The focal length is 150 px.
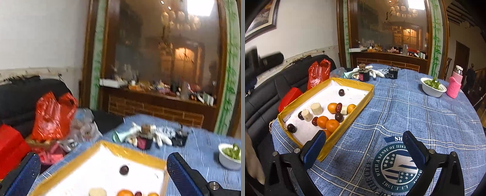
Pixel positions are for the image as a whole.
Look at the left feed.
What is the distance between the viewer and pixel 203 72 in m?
1.33

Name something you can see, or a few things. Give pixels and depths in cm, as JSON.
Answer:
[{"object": "yellow-rimmed tray", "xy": [136, 156], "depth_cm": 40.9}]

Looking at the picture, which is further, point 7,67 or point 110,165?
point 7,67

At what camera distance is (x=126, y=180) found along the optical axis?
1.130 ft

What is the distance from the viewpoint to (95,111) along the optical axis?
4.921 ft

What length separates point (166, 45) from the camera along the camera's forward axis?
4.763 ft

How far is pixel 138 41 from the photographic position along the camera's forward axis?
1575 mm

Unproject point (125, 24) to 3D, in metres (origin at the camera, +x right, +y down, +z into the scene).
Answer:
(0.074, -0.868, 1.611)

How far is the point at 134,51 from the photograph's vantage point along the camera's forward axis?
161.6cm

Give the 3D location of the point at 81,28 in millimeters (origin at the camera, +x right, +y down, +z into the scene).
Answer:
(-498, -961, 1833)

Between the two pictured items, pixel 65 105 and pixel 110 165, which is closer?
pixel 110 165

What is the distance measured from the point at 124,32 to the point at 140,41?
23.8 centimetres

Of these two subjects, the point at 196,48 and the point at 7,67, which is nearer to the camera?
the point at 7,67

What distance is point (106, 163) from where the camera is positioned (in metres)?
0.40

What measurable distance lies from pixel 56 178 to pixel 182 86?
4.343 ft

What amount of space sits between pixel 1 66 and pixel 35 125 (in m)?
0.66

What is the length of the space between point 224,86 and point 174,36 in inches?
28.00

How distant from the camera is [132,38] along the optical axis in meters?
1.60
